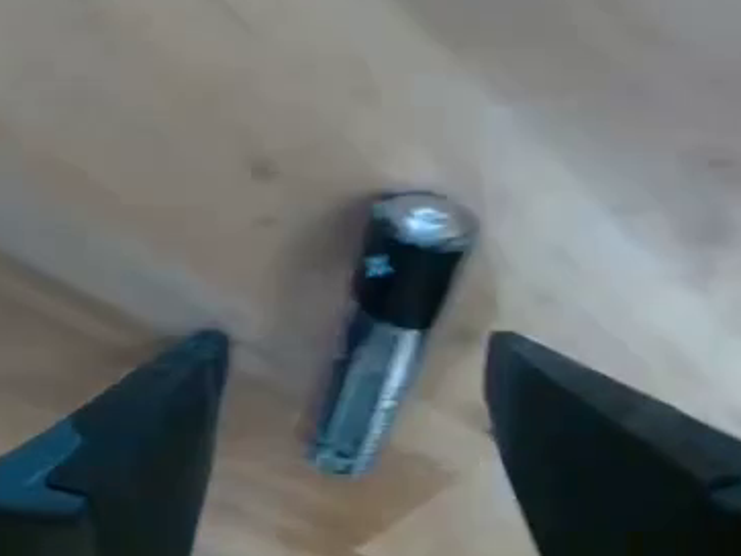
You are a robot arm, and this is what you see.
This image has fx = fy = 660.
[request] To point the jaws dead-on at the silvery battery near (386, 332), how much should they move horizontally and vertically in the gripper's own frame, in mm?
[reply] Right: 2 mm; up: 11 mm
[request] the depth at the silvery battery near (386, 332), in mm?
[reply] 95 mm
